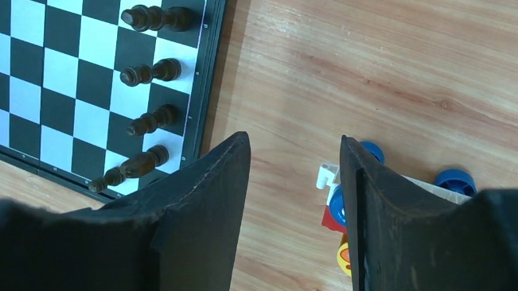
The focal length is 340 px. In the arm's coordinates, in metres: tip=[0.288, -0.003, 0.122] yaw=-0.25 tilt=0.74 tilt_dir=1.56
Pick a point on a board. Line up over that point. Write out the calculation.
Board: pixel (56, 44)
Where the gripper would land: (332, 101)
Gap right in the image ≈ -0.231 m
Gap up in the image ≈ 0.045 m
Image right, in the arm's axes = (cos(yaw), sin(yaw)) = (cos(-0.25), sin(-0.25)) = (0.969, -0.247)
Image up, in the arm's axes = (-sin(yaw), cos(yaw)) = (0.247, 0.969)
Move = gap right × image right + gap up × image up = -0.231 × (0.969, -0.247) + 0.045 × (0.247, 0.969) = (-0.213, 0.101) m
Target = tip + move = (0.288, -0.003) + (-0.213, 0.101) = (0.075, 0.098) m
Length of the move = √((-0.213)² + 0.101²) = 0.236 m
Lined up already (within 0.02 m)? 0.236 ≥ 0.02, so no
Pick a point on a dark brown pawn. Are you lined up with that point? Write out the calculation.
Dark brown pawn: pixel (138, 75)
Where the gripper would land: (332, 101)
Gap right in the image ≈ -0.117 m
Gap up in the image ≈ 0.024 m
Image right, in the arm's axes = (cos(yaw), sin(yaw)) = (cos(-0.25), sin(-0.25)) = (0.969, -0.247)
Image up, in the arm's axes = (-sin(yaw), cos(yaw)) = (0.247, 0.969)
Move = gap right × image right + gap up × image up = -0.117 × (0.969, -0.247) + 0.024 × (0.247, 0.969) = (-0.107, 0.052) m
Target = tip + move = (0.288, -0.003) + (-0.107, 0.052) = (0.181, 0.049) m
Length of the move = √((-0.107)² + 0.052²) = 0.119 m
Lined up (within 0.02 m)? 0.119 ≥ 0.02, so no
